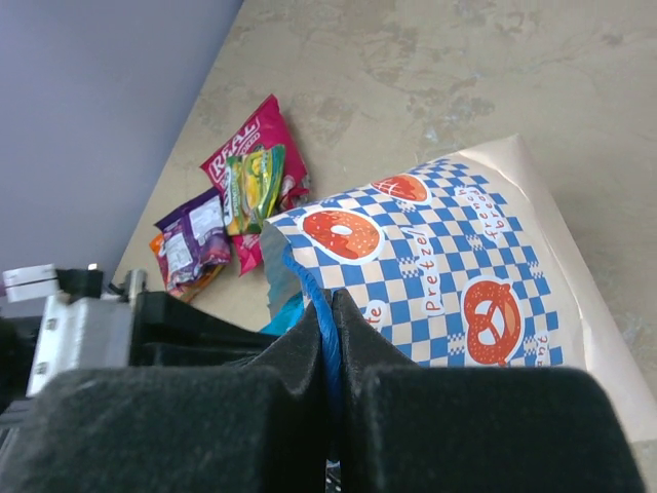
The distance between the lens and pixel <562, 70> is 507 mm.
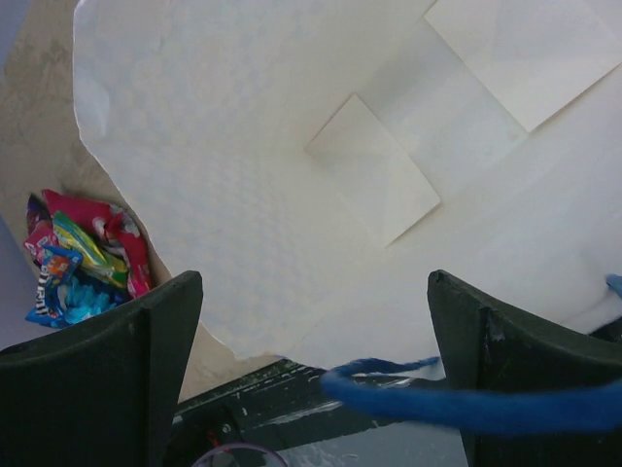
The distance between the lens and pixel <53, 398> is 67 mm.
